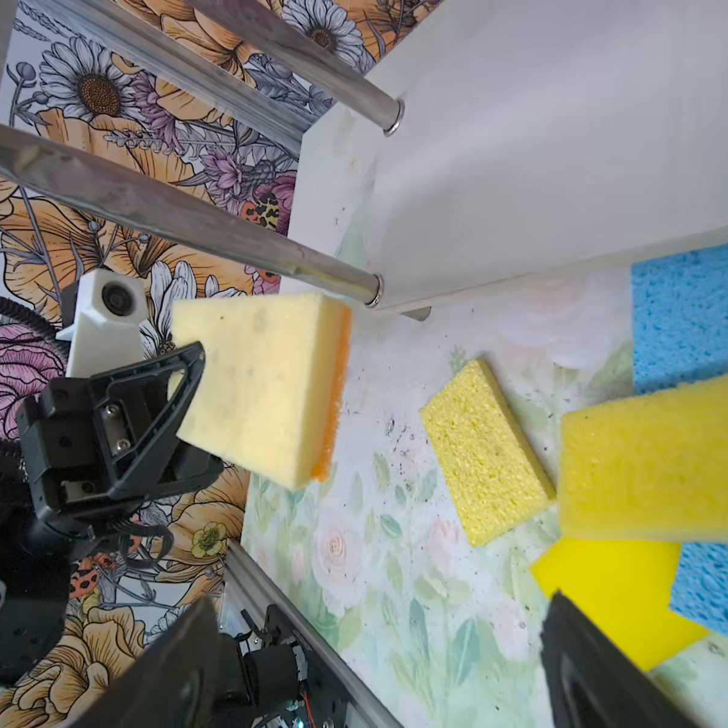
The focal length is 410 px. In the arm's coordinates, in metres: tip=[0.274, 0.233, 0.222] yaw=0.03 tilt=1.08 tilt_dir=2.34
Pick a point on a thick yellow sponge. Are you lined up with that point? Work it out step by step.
Thick yellow sponge: pixel (716, 458)
Where the gripper would land if lowered straight down: (670, 550)
Gap right in the image ≈ 0.030 m
Gap up in the image ≈ 0.039 m
Image right, in the arm's axes = (cos(yaw), sin(yaw)) = (cos(0.03), sin(0.03)) = (1.000, 0.030)
Image up, in the arm's axes = (-sin(yaw), cos(yaw)) = (-0.030, 1.000)
Move = gap right × image right + gap up × image up = 0.030 × (1.000, 0.030) + 0.039 × (-0.030, 1.000) = (0.029, 0.040) m
New position = tip + move = (0.274, 0.233) + (0.029, 0.040) = (0.303, 0.273) m
Length of the move = √(0.029² + 0.040²) = 0.049 m
Lined up (within 0.02 m)? 0.049 ≥ 0.02, so no
